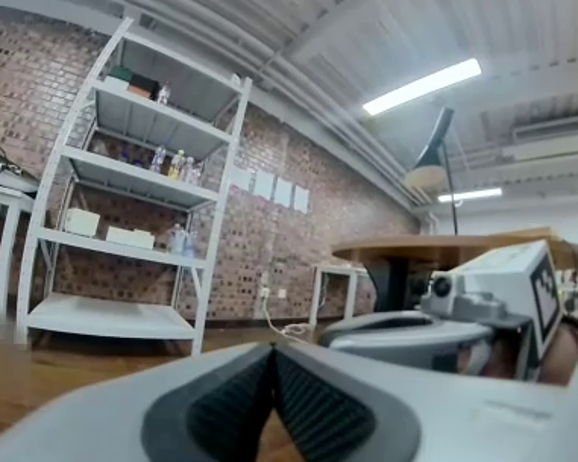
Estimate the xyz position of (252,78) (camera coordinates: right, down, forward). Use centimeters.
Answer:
(-34.4, -161.4, 211.5)

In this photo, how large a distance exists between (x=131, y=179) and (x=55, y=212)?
2.082ft

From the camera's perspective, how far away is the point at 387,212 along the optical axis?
3.909 meters

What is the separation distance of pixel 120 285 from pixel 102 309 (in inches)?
12.07

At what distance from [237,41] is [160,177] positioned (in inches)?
66.74

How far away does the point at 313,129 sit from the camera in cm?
273.3

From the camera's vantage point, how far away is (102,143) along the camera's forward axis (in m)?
1.257

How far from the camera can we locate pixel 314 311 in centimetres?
244.2

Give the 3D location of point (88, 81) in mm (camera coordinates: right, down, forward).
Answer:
(-996, -788, 778)

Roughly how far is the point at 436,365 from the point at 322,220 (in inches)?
104.89

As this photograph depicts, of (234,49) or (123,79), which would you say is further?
(234,49)

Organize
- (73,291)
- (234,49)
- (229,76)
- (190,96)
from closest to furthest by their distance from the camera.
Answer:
(73,291) < (190,96) < (234,49) < (229,76)

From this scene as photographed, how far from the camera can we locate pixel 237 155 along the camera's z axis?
2.018 meters

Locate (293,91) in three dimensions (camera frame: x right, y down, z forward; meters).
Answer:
(0.076, -1.447, 2.169)

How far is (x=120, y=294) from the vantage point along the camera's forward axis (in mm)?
1309

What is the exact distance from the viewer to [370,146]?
3.037m

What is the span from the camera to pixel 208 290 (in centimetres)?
122.7

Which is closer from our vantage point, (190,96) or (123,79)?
(123,79)

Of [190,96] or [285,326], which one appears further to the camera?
[285,326]

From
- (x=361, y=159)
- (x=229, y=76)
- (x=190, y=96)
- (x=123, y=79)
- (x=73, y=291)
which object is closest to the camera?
(x=123, y=79)

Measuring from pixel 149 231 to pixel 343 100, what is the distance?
8.685ft

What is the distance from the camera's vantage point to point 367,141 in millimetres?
2977

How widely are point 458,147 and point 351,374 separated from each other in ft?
13.101
